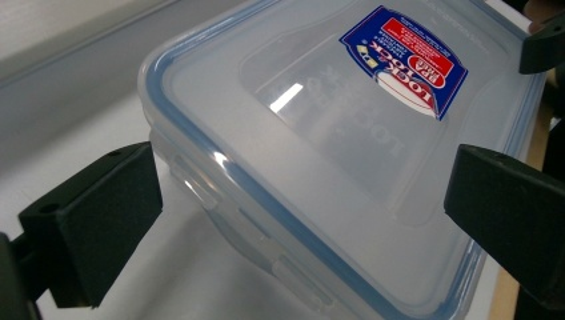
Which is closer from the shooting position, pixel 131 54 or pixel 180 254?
pixel 180 254

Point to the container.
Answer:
[313,140]

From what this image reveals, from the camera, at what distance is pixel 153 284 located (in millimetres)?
123

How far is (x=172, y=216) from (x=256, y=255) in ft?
0.144

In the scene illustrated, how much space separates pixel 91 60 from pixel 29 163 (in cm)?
6.6

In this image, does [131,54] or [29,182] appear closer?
[29,182]

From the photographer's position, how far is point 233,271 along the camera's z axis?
0.439ft

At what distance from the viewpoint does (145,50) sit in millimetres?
175

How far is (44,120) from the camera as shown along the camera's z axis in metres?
0.140

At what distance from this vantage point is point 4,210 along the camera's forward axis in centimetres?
11.9

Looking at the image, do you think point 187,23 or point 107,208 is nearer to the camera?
point 107,208

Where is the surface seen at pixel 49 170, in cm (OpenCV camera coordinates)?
(-10.6, 0.4, 13.1)

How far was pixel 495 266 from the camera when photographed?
0.177m

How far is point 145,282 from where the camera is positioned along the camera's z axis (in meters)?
0.122

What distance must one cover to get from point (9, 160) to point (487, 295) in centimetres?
25.5

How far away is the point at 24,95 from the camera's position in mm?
142

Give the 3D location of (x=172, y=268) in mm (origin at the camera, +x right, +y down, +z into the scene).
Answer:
(-49, 48, 127)
